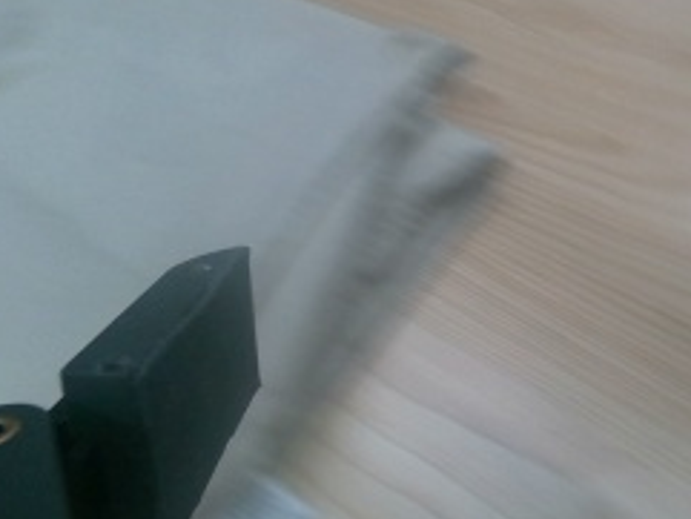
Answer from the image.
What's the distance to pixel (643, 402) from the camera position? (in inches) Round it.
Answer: Approx. 6 inches
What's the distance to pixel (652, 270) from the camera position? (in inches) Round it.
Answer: Approx. 7 inches
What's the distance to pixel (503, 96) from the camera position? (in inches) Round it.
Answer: Approx. 9 inches
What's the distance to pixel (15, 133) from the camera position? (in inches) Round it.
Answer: Approx. 8 inches
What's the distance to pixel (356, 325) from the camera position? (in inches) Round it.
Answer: Approx. 7 inches
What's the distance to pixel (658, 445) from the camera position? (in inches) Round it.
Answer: Approx. 6 inches
